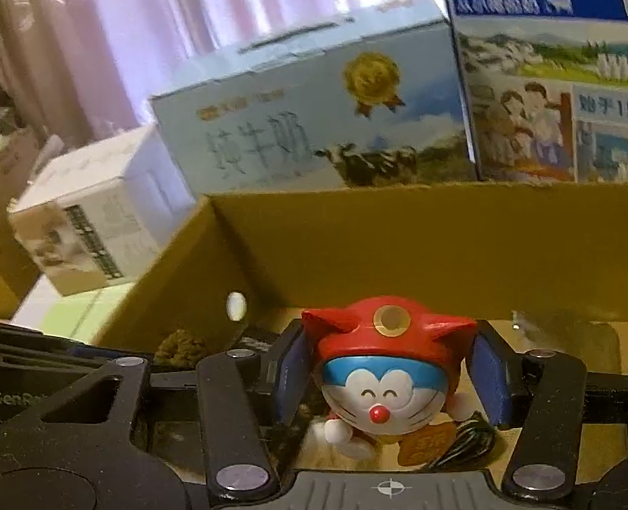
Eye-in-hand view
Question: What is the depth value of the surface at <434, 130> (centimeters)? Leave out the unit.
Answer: 42.8

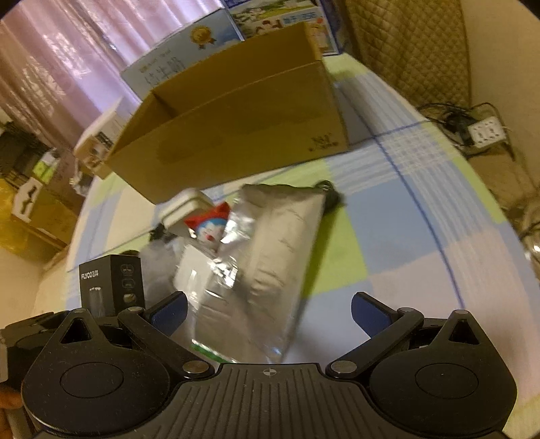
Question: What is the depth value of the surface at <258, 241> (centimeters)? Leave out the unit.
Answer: 21.5

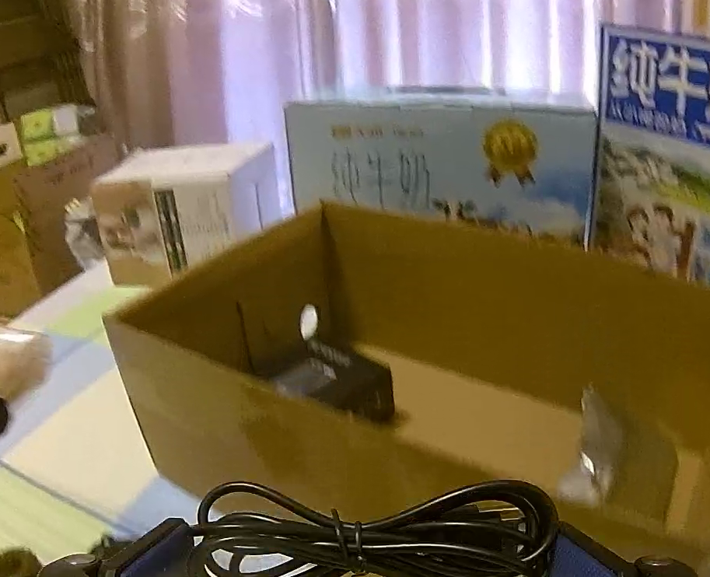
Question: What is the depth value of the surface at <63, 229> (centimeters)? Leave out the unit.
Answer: 122.8

